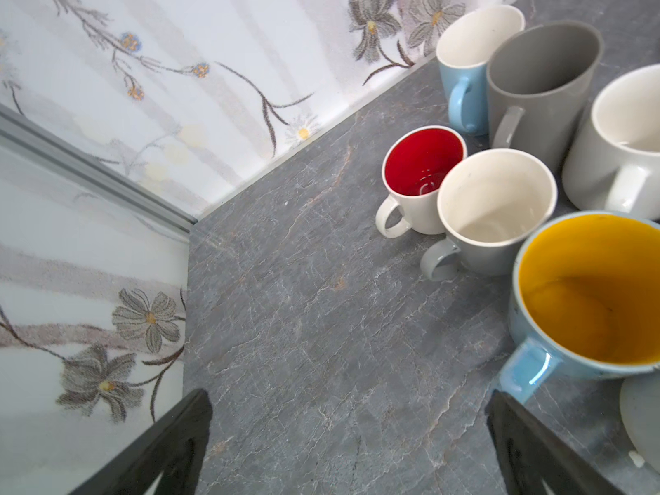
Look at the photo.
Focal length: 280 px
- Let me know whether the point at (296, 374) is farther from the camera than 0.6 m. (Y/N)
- N
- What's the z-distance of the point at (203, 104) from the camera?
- Maybe 47.0 cm.
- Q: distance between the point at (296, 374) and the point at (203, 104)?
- Roughly 41.9 cm in a straight line.
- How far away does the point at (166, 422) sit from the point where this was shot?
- Somewhere near 7.9 cm.
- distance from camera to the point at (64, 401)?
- About 35.6 cm from the camera.
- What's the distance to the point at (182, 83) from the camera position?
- It's roughly 44.2 cm from the lens.
